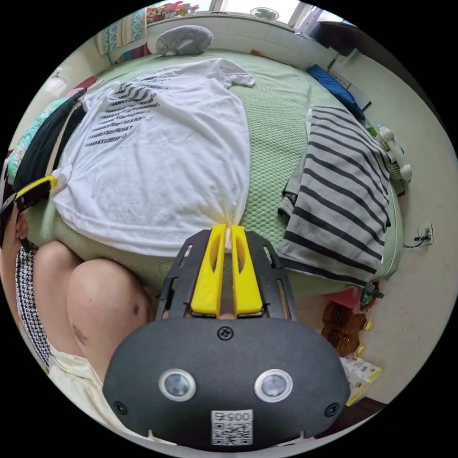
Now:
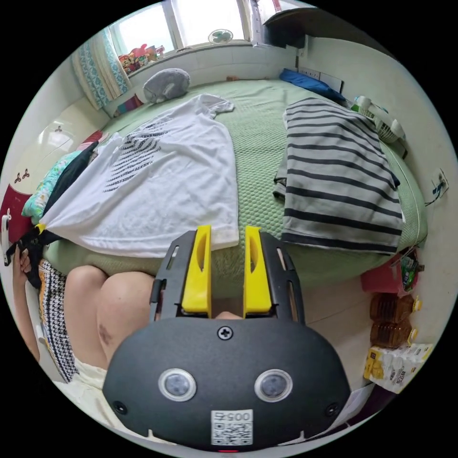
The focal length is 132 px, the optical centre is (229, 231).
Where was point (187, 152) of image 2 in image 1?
[190, 120]
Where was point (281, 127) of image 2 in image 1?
[302, 127]
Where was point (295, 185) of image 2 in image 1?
[304, 207]
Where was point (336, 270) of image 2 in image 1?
[310, 289]
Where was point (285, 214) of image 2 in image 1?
[284, 236]
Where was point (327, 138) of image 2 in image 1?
[348, 164]
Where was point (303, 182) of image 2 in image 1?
[312, 206]
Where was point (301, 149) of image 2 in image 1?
[319, 165]
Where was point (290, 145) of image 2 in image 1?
[310, 156]
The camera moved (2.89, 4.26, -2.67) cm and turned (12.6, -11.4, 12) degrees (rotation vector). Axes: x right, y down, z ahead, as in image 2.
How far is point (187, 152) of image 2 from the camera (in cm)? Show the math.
Same point in image 1: (190, 120)
Lens distortion: too large to triangulate
Estimated depth ≈ 25.2 cm
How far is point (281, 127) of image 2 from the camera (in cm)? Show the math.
Same point in image 1: (302, 127)
Lens distortion: too large to triangulate
Estimated depth ≈ 24.5 cm
